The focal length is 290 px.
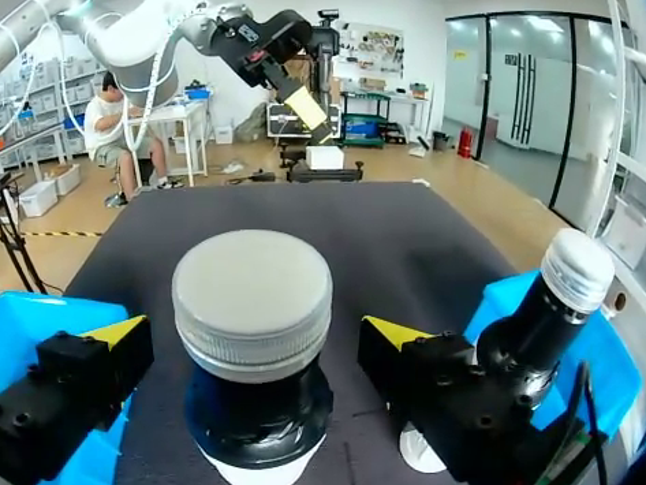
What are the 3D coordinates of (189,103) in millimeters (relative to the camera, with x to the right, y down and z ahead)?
(-1086, -1174, 2027)

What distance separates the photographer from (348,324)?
1.020ft

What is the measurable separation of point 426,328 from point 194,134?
277.4 cm

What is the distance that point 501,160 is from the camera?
3.31 metres

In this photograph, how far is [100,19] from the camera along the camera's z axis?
29.3cm

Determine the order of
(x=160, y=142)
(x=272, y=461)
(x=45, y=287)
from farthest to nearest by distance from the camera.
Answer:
(x=160, y=142) > (x=45, y=287) > (x=272, y=461)

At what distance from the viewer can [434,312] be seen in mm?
333

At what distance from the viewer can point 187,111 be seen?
174.0 centimetres

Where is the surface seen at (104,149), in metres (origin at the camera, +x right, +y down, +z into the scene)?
(-1.573, -0.673, 1.586)

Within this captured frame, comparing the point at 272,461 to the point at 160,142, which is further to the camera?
the point at 160,142

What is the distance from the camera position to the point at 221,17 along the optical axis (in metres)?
0.25

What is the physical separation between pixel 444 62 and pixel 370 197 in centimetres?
475.4

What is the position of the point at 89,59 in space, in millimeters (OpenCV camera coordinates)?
(-3295, -2704, 2529)

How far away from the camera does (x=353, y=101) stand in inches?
149.85

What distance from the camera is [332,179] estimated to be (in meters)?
2.48

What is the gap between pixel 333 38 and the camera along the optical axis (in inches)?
77.12

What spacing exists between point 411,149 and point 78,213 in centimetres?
398.2

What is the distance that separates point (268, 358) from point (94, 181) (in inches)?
131.84

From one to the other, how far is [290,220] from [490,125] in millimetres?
4115

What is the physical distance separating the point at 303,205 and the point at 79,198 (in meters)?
2.67

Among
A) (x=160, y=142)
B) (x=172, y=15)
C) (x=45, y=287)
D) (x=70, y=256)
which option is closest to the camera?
(x=172, y=15)

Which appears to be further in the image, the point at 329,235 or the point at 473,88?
the point at 473,88

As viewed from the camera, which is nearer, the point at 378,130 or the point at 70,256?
the point at 70,256
